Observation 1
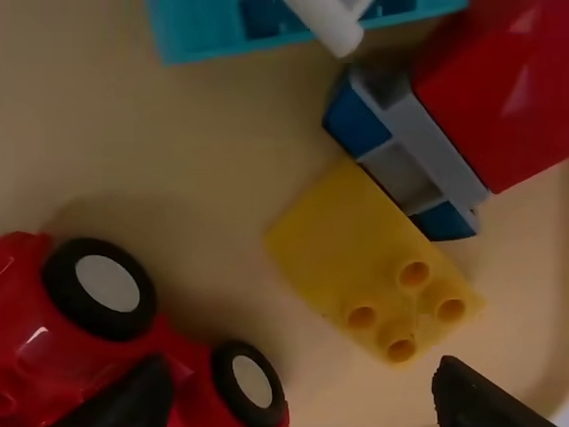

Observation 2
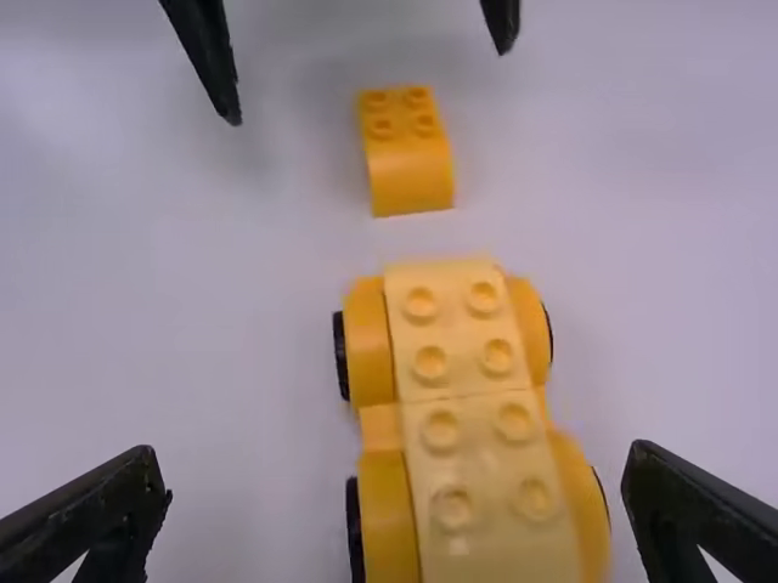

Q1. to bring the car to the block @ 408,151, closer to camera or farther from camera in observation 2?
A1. farther

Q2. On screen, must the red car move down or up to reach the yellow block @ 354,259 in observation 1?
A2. up

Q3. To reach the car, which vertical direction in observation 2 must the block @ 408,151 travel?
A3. down

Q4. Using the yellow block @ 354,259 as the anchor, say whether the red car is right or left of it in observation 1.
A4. left

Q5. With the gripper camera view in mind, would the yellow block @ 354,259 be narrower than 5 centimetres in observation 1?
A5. yes

